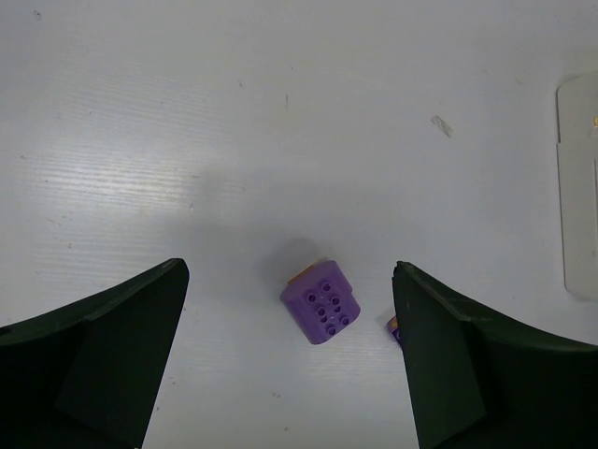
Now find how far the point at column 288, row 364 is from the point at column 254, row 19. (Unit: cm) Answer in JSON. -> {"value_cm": 33.6}
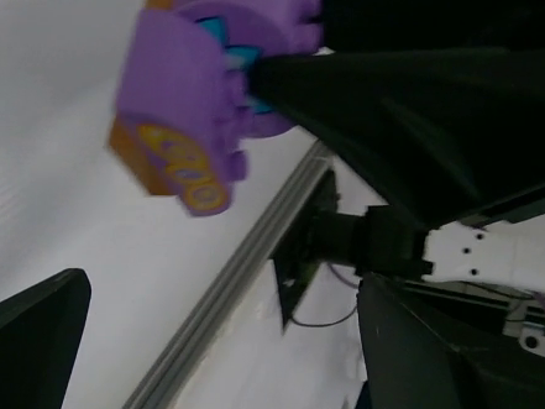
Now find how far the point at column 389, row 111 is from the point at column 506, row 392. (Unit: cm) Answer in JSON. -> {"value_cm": 9.5}
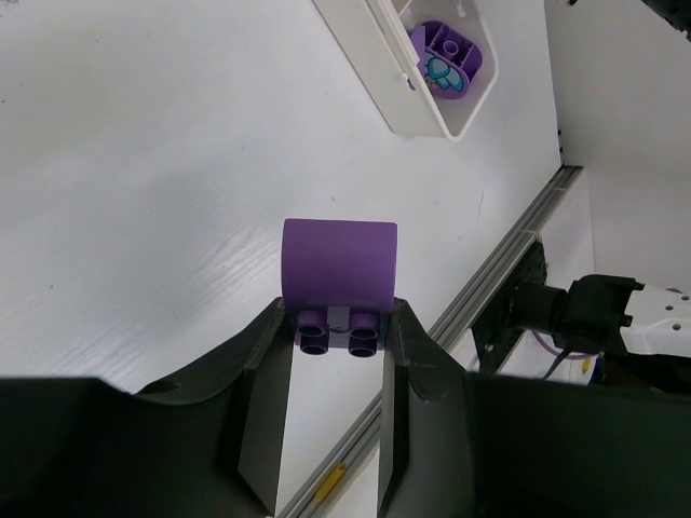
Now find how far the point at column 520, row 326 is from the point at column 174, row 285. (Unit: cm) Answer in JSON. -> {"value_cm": 45.6}
